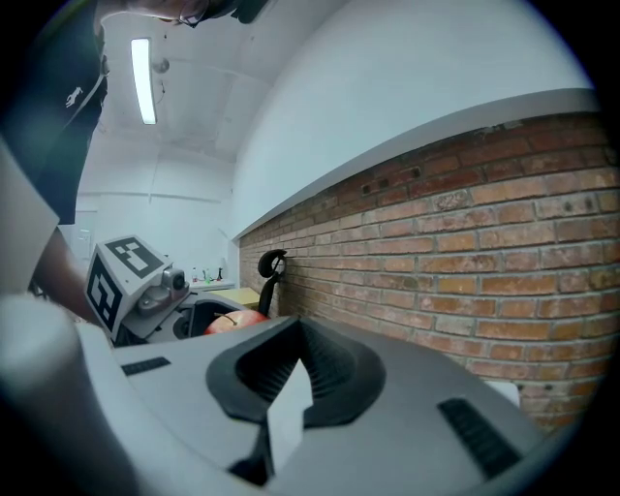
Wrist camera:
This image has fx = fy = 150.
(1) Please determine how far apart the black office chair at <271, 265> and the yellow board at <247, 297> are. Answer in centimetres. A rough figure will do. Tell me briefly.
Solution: Close to 66 cm.
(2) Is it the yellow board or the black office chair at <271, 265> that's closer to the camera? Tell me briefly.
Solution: Closer: the black office chair
